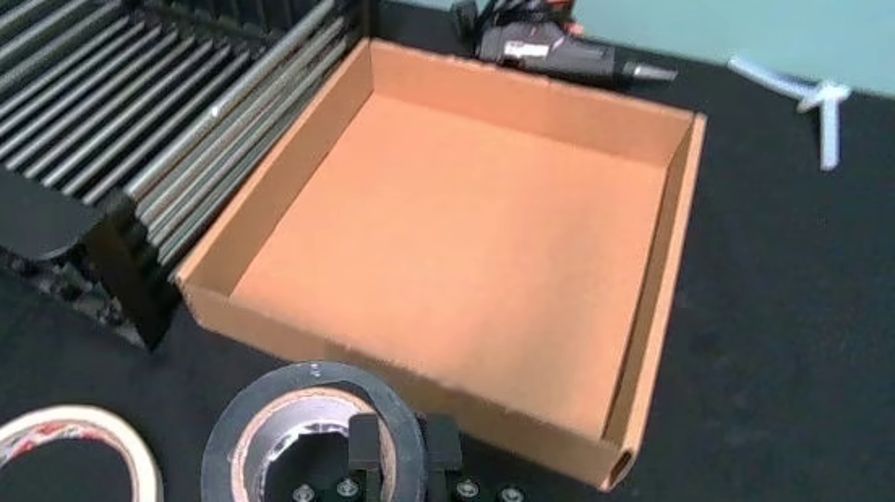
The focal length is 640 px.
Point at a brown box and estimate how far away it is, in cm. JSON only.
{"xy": [461, 229], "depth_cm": 34.2}
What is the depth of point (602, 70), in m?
0.40
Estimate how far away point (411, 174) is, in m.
0.37
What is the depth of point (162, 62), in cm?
43.7
